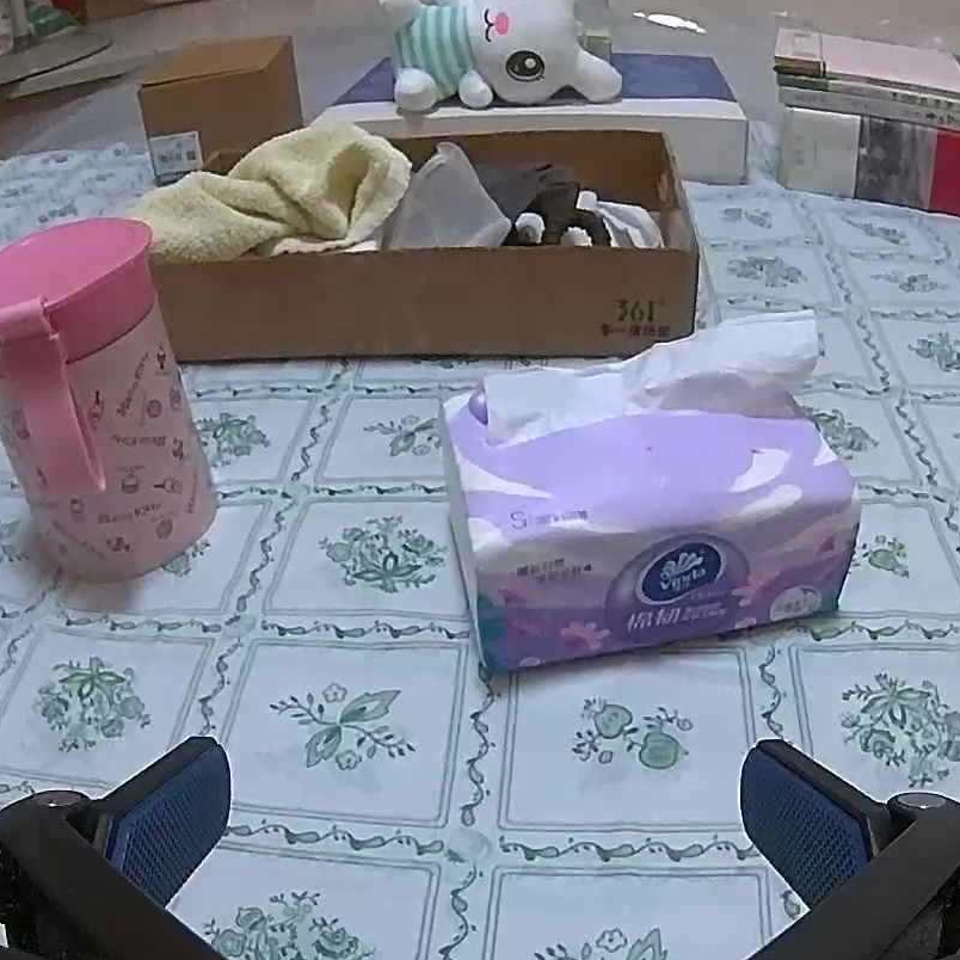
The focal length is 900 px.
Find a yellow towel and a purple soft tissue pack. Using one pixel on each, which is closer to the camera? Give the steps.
Yellow towel: pixel (293, 192), depth ≈ 48.6 cm
Purple soft tissue pack: pixel (651, 524), depth ≈ 27.7 cm
Comparison: 27.7 < 48.6
Closer: purple soft tissue pack
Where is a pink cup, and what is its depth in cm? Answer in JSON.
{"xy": [90, 405], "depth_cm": 31.4}
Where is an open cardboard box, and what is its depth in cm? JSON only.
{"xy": [442, 303], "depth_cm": 45.5}
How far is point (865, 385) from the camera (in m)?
0.438
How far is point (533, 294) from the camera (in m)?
0.448
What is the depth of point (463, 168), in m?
0.499
